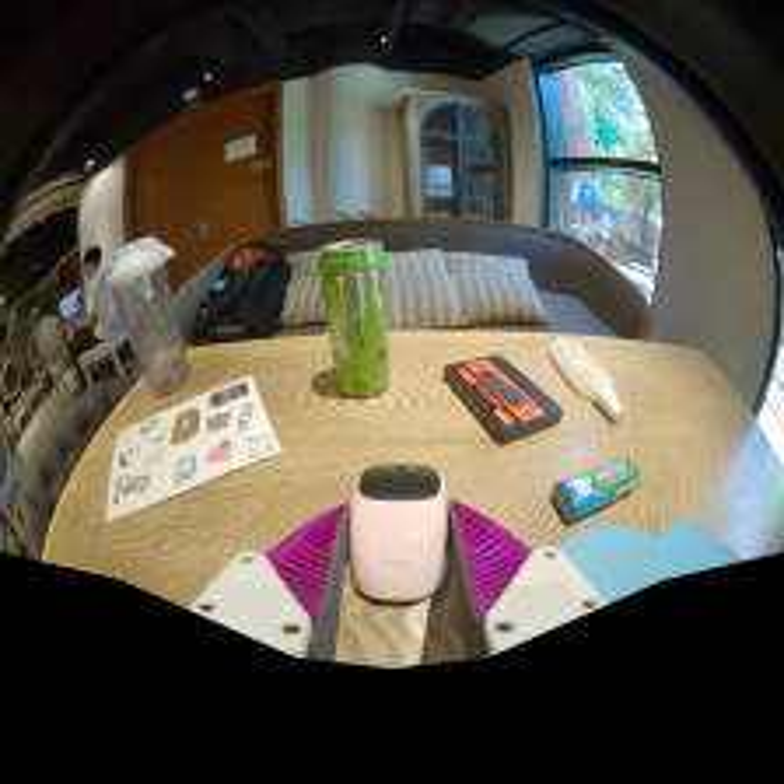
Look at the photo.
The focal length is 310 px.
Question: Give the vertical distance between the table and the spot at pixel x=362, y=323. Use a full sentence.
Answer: The spot at pixel x=362, y=323 is 8 centimetres above the table.

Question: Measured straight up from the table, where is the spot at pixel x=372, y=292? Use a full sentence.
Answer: Relative to the table, the height of the spot at pixel x=372, y=292 is 11 centimetres.

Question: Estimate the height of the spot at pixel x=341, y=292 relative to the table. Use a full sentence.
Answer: The spot at pixel x=341, y=292 is 11 centimetres above the table.

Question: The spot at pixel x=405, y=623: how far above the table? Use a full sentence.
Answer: The spot at pixel x=405, y=623 is 0 centimetres above the table.

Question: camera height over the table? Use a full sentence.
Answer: The camera is 19 centimetres above the table.

